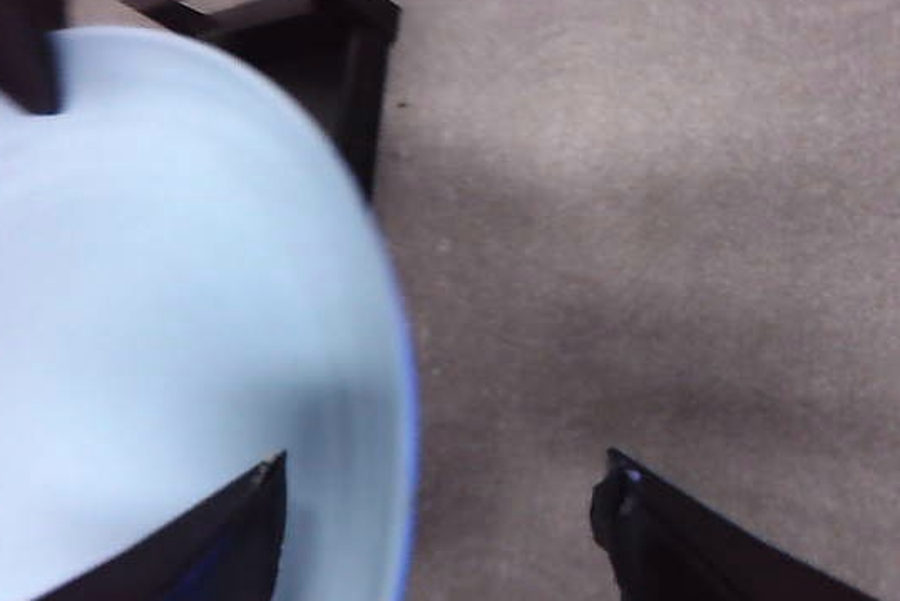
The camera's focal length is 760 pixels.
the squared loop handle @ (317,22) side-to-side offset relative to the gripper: 6.1 cm to the left
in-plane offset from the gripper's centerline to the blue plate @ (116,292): 7.7 cm to the left / 1.6 cm up
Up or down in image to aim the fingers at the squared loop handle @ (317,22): Up
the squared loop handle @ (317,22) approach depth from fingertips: 27.6 cm
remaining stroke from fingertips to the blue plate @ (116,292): 5.7 cm
